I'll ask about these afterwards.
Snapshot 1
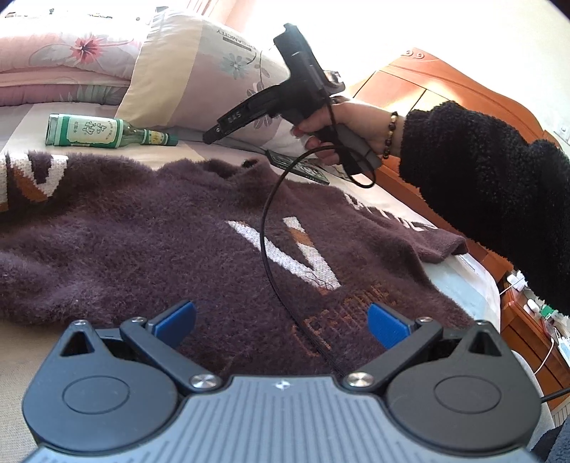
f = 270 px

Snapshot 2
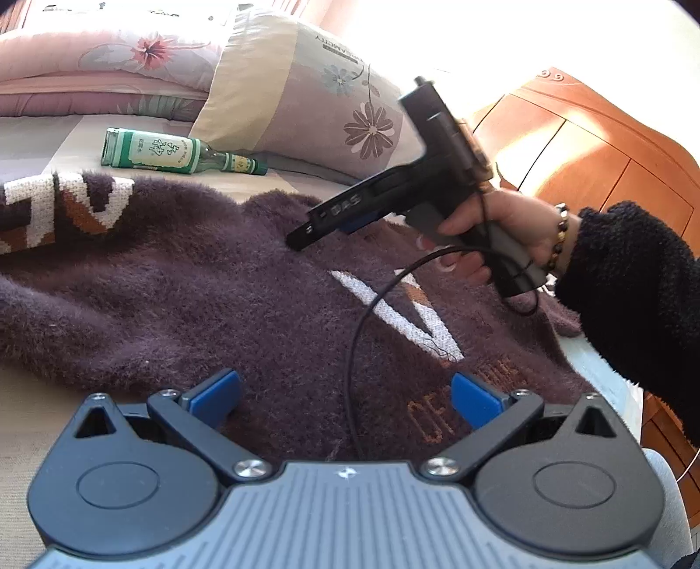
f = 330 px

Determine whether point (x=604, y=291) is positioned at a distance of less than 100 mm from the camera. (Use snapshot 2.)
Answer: Nope
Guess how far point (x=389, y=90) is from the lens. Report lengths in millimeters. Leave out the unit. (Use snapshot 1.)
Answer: 922
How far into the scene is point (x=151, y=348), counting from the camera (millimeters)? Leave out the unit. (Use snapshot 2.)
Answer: 135
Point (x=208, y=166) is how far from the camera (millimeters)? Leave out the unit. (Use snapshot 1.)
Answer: 351
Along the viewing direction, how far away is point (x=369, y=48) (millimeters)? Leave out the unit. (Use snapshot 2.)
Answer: 1428
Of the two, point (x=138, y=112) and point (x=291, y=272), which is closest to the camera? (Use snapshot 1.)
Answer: point (x=291, y=272)
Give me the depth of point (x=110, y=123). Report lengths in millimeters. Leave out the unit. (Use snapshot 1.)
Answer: 310
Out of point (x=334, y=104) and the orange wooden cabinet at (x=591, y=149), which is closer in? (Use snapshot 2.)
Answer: point (x=334, y=104)
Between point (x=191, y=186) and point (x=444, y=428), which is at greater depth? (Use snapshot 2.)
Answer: point (x=191, y=186)
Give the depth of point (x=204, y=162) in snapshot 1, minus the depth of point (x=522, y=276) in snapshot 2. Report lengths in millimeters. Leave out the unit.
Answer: 119
